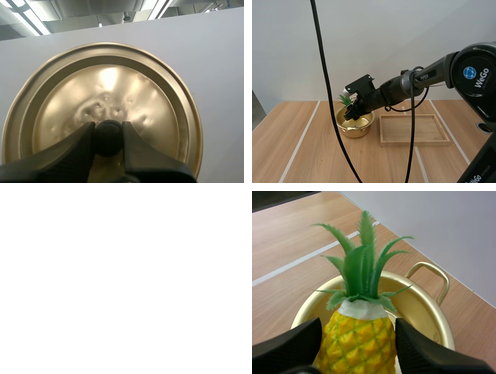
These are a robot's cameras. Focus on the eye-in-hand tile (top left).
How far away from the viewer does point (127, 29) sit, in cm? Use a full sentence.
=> In this image, the depth of point (127, 29) is roughly 44.6cm.
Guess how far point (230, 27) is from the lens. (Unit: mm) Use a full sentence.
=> Point (230, 27) appears at a camera distance of 484mm.
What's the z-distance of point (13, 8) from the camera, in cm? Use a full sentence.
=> The estimated depth of point (13, 8) from the camera is 110.4cm.
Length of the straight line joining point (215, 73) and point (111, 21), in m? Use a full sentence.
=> The vector from point (215, 73) to point (111, 21) has a length of 1.518m.
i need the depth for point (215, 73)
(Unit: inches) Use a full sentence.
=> The estimated depth of point (215, 73) from the camera is 17.8in.
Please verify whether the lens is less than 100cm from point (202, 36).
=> Yes.
